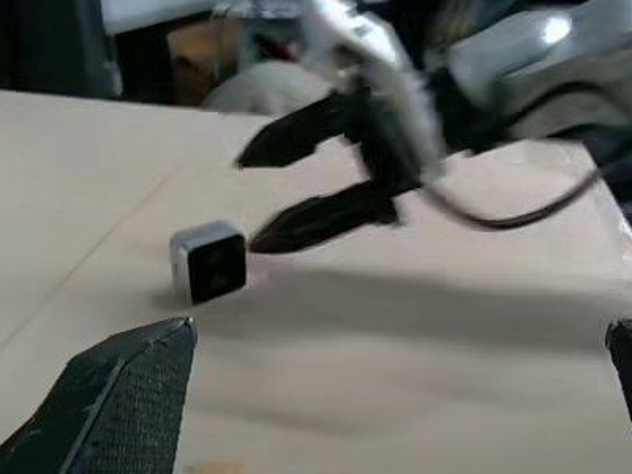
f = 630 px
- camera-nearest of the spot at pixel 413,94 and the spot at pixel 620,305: spot at pixel 413,94
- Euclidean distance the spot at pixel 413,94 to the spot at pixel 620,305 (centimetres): 18.9
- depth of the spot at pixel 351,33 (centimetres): 31.0
